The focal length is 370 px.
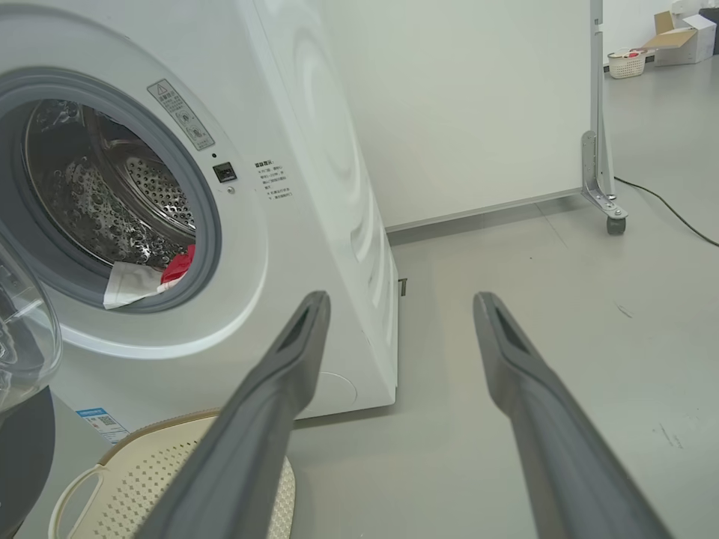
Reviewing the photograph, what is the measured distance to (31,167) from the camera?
517mm

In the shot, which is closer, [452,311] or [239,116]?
[239,116]

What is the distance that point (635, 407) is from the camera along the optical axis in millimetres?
505

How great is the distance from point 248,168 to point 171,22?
0.14m

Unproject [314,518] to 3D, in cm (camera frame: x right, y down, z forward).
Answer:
(-6.8, 37.1, 52.3)

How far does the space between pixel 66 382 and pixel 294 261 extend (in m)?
0.50

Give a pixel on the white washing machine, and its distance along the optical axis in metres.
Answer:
(312, 149), 0.492 metres

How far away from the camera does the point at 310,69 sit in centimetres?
56.5

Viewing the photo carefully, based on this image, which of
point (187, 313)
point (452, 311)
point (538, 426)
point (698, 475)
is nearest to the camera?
point (538, 426)

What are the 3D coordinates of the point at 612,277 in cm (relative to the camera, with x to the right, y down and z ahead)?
(55.9, 1.5, 76.9)

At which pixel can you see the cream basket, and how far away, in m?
(132, 479), 0.581 m

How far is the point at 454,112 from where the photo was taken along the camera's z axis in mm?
919

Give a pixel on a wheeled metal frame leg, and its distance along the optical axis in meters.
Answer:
[601,179], 0.978 meters

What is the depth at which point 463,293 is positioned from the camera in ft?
2.92

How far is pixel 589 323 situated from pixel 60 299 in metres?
0.91

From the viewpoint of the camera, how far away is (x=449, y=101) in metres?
0.90

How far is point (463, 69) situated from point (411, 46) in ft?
0.43

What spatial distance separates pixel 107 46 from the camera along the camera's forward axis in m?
0.38

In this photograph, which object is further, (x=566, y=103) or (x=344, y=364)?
(x=566, y=103)

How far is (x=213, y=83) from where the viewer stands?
1.299ft
